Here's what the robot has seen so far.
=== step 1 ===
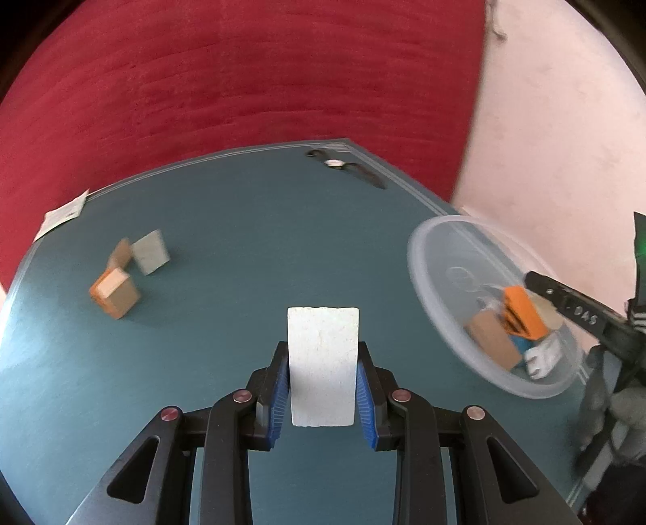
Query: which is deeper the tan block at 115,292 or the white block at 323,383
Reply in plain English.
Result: Ranking the tan block at 115,292 and the white block at 323,383 by depth, the farther comes out as the tan block.
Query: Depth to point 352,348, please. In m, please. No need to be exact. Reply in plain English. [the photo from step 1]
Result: From where the picture was taken, point 352,348 is about 0.10 m away.
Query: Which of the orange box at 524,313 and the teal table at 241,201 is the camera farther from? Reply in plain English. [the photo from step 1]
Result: Comparing the teal table at 241,201 and the orange box at 524,313, the more distant object is the teal table.
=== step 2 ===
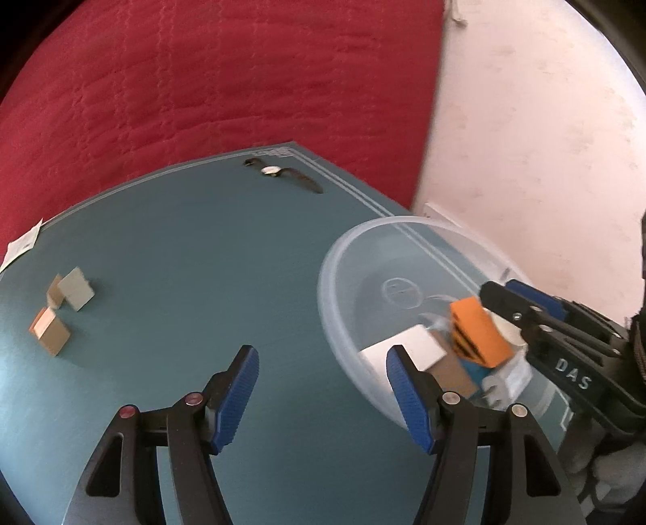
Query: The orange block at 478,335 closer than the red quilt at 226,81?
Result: Yep
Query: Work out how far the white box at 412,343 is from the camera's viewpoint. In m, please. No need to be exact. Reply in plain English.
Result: From the viewpoint of this photo, the white box at 412,343 is 0.15 m away.
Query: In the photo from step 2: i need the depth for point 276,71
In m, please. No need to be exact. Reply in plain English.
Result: Point 276,71 has a depth from the camera of 0.39 m.
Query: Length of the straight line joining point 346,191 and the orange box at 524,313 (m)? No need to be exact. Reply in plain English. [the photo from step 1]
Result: The estimated distance from the orange box at 524,313 to point 346,191 is 0.28 m.
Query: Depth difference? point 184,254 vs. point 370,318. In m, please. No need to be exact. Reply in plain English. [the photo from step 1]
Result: The additional distance from the camera to point 184,254, beyond point 370,318, is 0.04 m.
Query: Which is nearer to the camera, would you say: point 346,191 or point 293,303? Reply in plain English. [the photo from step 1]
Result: Out of point 346,191 and point 293,303, closest to the camera is point 293,303.
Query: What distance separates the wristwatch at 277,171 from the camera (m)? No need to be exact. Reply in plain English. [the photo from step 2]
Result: Along the camera's viewing axis, the wristwatch at 277,171 is 0.37 m out.
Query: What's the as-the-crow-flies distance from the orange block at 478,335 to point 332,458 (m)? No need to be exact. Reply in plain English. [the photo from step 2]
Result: The distance from the orange block at 478,335 to point 332,458 is 0.13 m.
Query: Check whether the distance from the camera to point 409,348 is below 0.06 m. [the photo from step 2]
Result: Nope
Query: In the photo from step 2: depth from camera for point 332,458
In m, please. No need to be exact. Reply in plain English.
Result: Point 332,458 has a depth from the camera of 0.12 m.
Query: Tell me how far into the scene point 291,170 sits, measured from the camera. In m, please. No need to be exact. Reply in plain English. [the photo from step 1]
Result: Point 291,170 is at a depth of 0.39 m.
